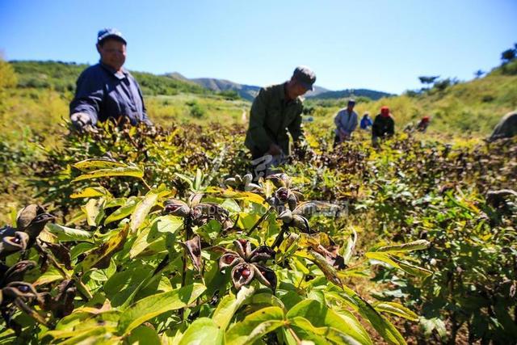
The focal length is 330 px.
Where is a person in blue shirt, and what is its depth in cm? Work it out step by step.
Position in the image: (107, 87)
Endpoints: (104, 120), (114, 29)
Apparent size = sqrt((114 - 104)**2 + (120 - 29)**2) = 92 px
Physical size ~ 80.0 cm
Depth = focal length * physical size / apparent size = 330 * 80.0 / 92 = 287.0 cm
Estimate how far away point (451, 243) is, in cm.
188.8
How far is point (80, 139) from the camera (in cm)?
239.7
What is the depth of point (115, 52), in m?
2.923
